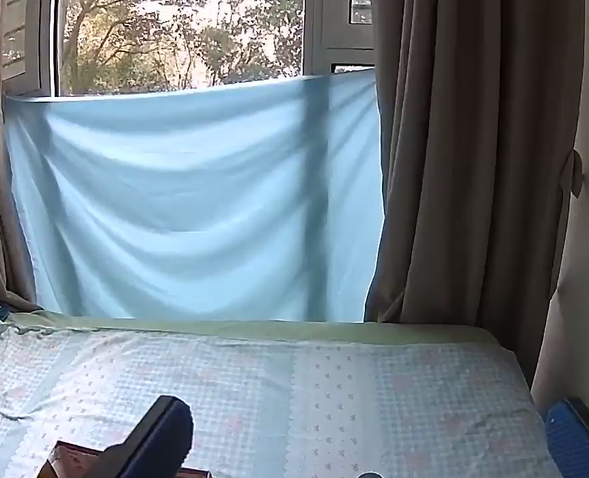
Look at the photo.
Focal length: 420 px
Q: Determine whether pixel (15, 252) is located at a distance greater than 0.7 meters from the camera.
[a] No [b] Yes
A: b
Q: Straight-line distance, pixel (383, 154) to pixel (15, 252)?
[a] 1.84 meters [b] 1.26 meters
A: b
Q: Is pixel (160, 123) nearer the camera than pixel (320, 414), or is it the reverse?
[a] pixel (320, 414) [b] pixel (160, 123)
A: a
